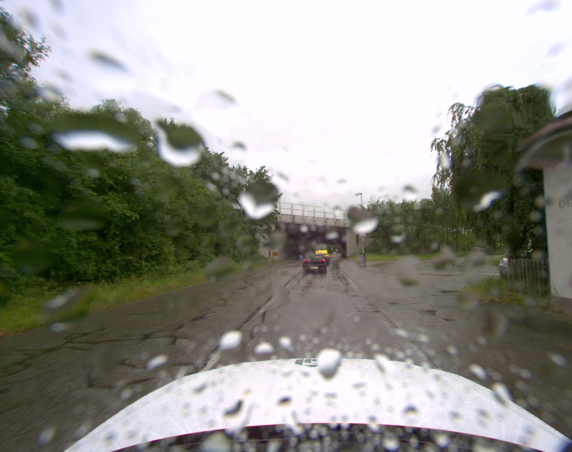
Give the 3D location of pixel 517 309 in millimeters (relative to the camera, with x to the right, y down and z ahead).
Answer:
(5759, 2042, 6321)

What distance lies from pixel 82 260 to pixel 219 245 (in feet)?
41.9

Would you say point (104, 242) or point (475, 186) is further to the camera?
point (104, 242)

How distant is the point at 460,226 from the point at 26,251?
13942 millimetres

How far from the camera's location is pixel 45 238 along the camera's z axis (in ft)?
30.9

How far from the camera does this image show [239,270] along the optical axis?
2518 centimetres

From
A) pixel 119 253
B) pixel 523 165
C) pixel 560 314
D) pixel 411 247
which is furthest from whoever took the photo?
pixel 411 247

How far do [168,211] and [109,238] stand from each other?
4811mm

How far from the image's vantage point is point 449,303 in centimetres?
714

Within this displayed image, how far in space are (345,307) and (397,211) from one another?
46.0m

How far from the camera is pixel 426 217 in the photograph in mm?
37470

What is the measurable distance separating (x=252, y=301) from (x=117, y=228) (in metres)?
7.90

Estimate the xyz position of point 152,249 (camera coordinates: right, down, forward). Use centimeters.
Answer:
(-700, 132, 1586)

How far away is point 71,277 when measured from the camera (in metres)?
11.8

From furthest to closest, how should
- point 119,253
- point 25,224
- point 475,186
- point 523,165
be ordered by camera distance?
1. point 119,253
2. point 25,224
3. point 475,186
4. point 523,165

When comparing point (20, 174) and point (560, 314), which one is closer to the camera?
point (560, 314)

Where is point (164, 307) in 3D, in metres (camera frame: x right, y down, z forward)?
(-3.44, 2.35, 8.35)

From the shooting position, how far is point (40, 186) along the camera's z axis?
12.2 m

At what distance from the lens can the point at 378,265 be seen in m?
26.4

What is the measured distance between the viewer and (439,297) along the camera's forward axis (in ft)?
26.8

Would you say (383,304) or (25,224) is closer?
(383,304)

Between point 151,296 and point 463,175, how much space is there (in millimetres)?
12038

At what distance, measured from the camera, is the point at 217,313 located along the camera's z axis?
7.15 meters
